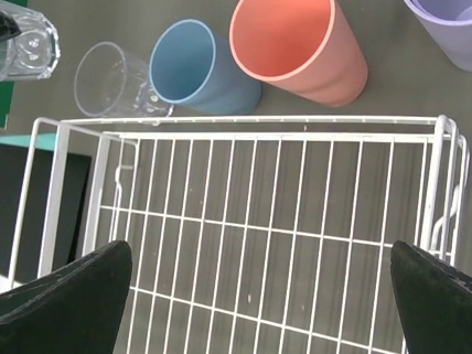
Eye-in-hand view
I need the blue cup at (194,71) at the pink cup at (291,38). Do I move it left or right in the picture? right
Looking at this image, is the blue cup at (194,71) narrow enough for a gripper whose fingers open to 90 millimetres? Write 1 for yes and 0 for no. 1
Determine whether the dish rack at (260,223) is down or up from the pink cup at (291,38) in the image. down
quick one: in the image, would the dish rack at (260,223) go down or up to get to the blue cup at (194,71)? up
